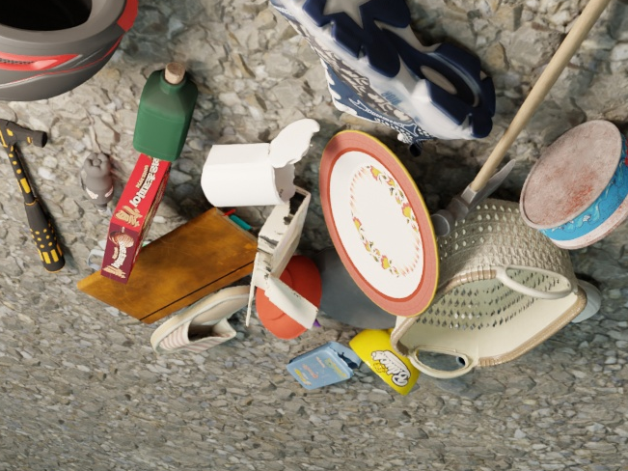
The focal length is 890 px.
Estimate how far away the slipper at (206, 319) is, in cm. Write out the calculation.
Edge pixels: (151, 344), (248, 301)
Real size parallel to the image plane ≈ 17.3 cm
Size in pixels = √((248 - 151)² + (344 - 301)²) = 106 px
Distance = focal length × real size / size in pixels = 890 × 17.3 / 106 = 145.3 cm
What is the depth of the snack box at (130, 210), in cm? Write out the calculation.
Edge pixels: (157, 158), (107, 277)
Real size parallel to the image plane ≈ 16.5 cm
Size in pixels = √((157 - 107)² + (277 - 158)²) = 129 px
Distance = focal length × real size / size in pixels = 890 × 16.5 / 129 = 113.8 cm
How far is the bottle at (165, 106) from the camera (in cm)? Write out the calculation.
Edge pixels: (178, 64), (153, 157)
Real size parallel to the image plane ≈ 11.2 cm
Size in pixels = √((178 - 153)² + (157 - 64)²) = 96 px
Distance = focal length × real size / size in pixels = 890 × 11.2 / 96 = 103.8 cm
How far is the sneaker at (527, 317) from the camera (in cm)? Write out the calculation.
Edge pixels: (444, 349), (597, 289)
Real size parallel to the image plane ≈ 22.4 cm
Size in pixels = √((597 - 444)² + (349 - 289)²) = 164 px
Distance = focal length × real size / size in pixels = 890 × 22.4 / 164 = 121.6 cm
